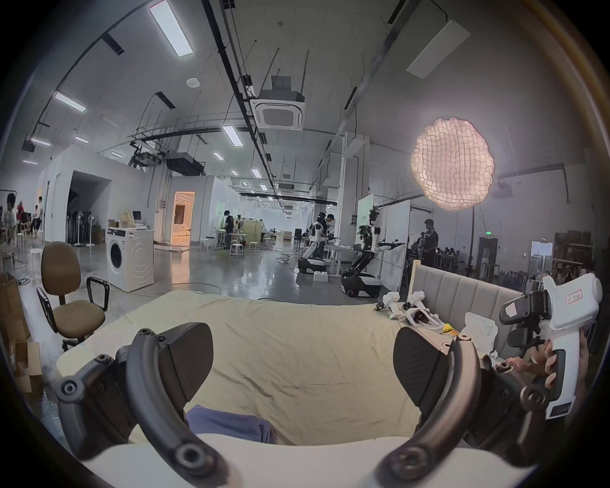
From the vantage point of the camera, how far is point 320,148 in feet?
24.008

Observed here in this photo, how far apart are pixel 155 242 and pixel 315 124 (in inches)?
298.91

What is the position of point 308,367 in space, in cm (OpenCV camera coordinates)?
(1.1, 48.3, 60.6)

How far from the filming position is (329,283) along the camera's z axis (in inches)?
149.03

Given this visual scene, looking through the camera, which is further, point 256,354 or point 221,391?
point 256,354

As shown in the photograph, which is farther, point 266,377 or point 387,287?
point 387,287

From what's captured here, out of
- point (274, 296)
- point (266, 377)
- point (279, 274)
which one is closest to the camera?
point (266, 377)

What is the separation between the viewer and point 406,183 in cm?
728.1

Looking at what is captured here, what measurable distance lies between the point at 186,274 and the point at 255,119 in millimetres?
3470

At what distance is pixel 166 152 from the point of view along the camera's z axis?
5.183 meters

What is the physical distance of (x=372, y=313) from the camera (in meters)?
1.193

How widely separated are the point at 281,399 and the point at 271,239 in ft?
22.980

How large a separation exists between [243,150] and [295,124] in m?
4.412

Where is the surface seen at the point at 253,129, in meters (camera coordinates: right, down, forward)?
(-1.471, -3.246, 4.281)

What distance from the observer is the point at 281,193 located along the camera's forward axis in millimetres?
7959

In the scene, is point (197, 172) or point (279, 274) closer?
point (279, 274)

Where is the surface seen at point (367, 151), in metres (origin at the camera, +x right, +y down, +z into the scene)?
(2.465, -3.711, 6.300)

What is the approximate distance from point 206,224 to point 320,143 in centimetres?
578.1

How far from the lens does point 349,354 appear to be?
27.87 inches

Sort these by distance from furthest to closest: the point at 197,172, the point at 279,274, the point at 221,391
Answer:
the point at 197,172 > the point at 279,274 > the point at 221,391

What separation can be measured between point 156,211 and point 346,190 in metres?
7.547

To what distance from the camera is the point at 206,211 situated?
6359 mm

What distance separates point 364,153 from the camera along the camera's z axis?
630.4 cm
